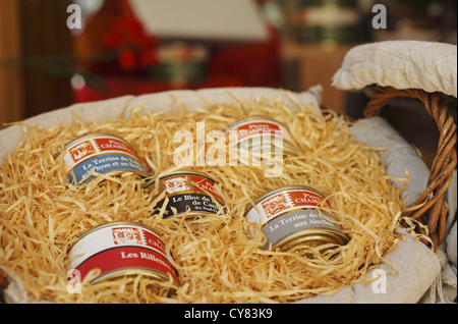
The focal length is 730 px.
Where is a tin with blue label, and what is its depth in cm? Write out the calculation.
Location: (100, 157)
Opposite edges: (64, 158), (137, 157)
Apparent size = sqrt((137 - 64)^2 + (158 - 157)^2) = 73 px
True size ≈ 6.2 cm
Depth = focal length * true size / apparent size = 730 * 6.2 / 73 = 62.0 cm
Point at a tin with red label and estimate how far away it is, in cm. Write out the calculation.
Location: (121, 253)
Opposite edges: (70, 250), (168, 257)
Apparent size = sqrt((168 - 70)^2 + (257 - 250)^2) = 98 px
True size ≈ 7.0 cm
Depth = focal length * true size / apparent size = 730 * 7.0 / 98 = 52.1 cm
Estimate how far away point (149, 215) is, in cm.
58.7
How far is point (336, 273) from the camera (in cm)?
55.0
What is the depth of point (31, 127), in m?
0.684
